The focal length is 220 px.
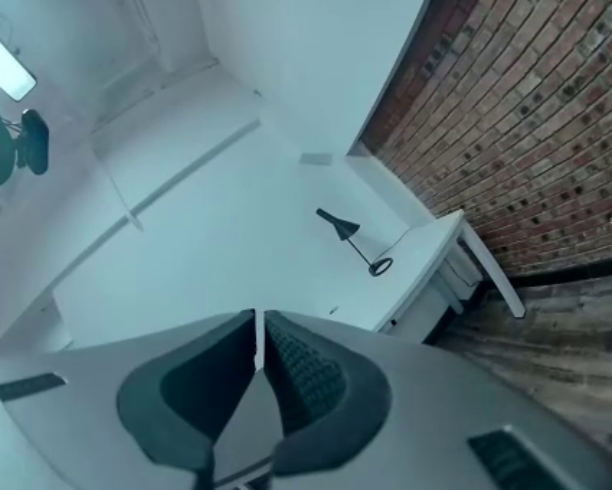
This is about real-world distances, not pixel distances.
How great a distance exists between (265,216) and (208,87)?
1236 millimetres

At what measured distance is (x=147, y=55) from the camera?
1001 millimetres

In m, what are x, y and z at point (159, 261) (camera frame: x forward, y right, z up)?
(1.183, -0.907, -0.136)

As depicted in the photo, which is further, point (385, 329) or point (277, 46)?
point (277, 46)

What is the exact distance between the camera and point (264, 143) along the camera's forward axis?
56.35 inches

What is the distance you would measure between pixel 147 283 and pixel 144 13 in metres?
1.895

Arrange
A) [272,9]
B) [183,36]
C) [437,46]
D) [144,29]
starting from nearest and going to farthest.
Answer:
[437,46]
[272,9]
[144,29]
[183,36]

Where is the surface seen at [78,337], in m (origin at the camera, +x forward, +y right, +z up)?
(0.983, -1.489, -0.741)

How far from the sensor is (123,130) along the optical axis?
118.8cm

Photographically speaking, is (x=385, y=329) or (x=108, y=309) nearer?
(x=385, y=329)

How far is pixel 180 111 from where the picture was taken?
1300 millimetres

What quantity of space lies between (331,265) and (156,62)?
209.5 centimetres

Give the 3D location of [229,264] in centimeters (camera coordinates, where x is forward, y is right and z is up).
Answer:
(125.9, -45.0, -12.7)

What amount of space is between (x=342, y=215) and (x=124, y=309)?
60.49 inches

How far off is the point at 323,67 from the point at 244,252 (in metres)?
1.131

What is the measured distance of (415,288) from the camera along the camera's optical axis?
856mm

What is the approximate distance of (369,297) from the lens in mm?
1065

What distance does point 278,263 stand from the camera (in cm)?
131.0

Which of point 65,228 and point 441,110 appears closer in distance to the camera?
point 441,110

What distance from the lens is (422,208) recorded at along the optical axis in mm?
1359

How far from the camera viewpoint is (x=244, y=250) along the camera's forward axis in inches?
50.66

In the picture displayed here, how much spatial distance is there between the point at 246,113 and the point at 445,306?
6.485 feet

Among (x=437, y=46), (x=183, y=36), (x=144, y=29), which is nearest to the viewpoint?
(x=437, y=46)
